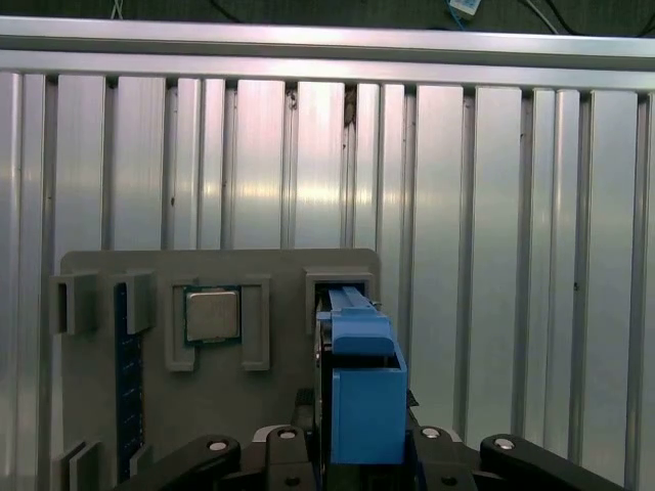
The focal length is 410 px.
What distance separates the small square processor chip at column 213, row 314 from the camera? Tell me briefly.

25.4 cm, roughly.

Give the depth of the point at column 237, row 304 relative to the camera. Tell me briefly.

Looks like 25.8 cm.

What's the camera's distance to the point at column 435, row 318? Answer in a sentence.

The point at column 435, row 318 sits about 27.3 cm away.

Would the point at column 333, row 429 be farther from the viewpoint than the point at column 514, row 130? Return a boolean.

false

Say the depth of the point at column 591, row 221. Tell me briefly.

Depth: 27.5 cm.

